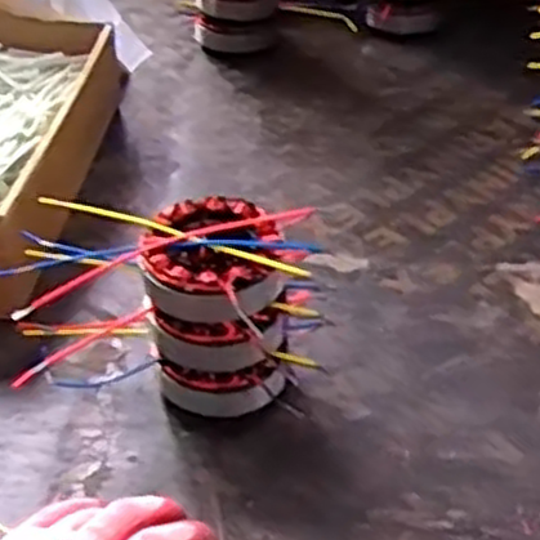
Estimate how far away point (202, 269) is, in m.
0.568
